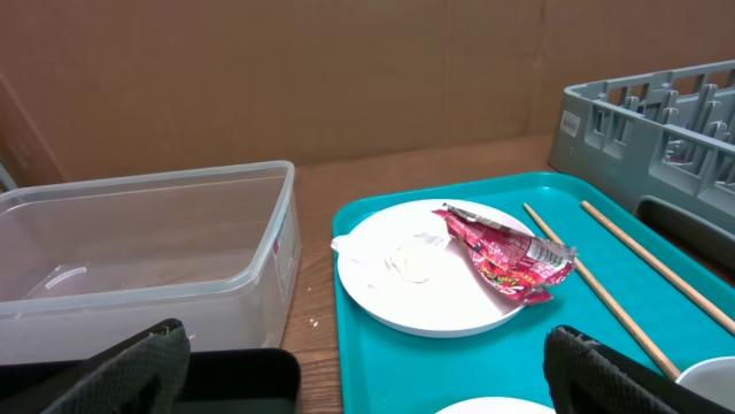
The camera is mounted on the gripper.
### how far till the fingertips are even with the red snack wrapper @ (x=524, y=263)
That'd be 18.7 centimeters.

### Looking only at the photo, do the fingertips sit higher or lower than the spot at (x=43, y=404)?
The fingertips are higher in the photo.

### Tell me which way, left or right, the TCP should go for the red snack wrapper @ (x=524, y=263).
Right, no doubt.

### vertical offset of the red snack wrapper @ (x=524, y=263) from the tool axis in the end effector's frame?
It's 10.6 centimeters down in the gripper's frame.

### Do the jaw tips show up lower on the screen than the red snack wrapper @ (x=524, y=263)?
Yes.

